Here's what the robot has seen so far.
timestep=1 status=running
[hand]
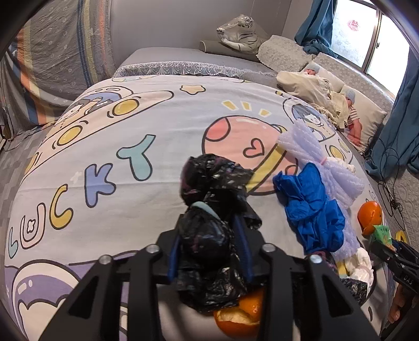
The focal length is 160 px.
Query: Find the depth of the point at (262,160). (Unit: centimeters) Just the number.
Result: 20.7
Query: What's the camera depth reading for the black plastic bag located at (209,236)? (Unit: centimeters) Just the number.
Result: 8.8
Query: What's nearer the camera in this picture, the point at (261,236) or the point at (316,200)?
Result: point at (261,236)
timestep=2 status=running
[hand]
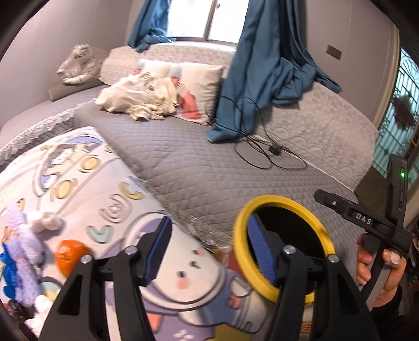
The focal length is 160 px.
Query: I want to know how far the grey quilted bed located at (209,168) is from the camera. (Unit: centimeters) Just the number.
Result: 57.2
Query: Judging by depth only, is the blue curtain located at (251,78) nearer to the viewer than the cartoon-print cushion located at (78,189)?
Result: Nope.
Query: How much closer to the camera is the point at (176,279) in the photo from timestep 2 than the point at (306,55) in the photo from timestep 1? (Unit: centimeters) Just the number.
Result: 85.0
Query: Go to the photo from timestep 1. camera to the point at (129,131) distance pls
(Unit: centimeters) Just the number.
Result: 19.6
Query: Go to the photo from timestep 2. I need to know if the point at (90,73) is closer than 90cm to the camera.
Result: Nope.
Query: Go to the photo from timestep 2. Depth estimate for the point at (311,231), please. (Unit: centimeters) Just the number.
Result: 35.6
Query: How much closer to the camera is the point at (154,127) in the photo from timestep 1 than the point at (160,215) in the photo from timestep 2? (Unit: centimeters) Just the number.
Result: 5.8
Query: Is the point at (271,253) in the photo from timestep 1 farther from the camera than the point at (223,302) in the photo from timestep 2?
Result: Nope.
